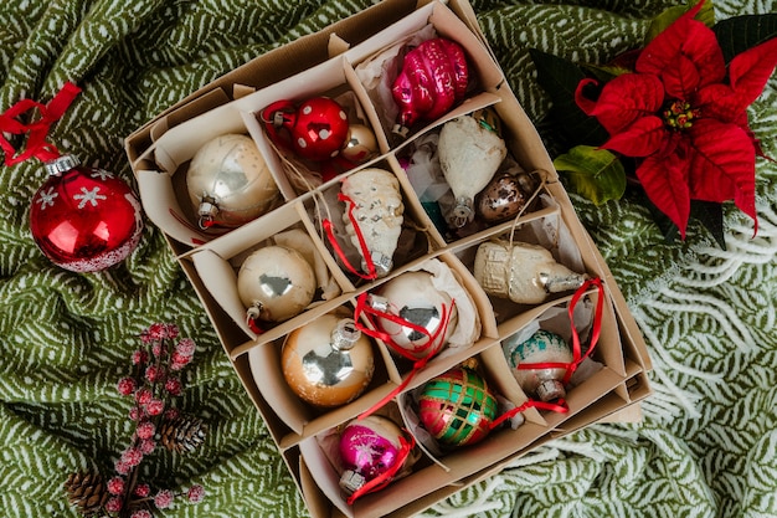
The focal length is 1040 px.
The width of the vintage glass ornament near x=85, y=216 is 3 inches.
End to end, the bell-shaped ornament near x=468, y=160 spans about 3 inches.
The physical length of the red ribbon loop near x=575, y=353 comes to roughly 4 inches.
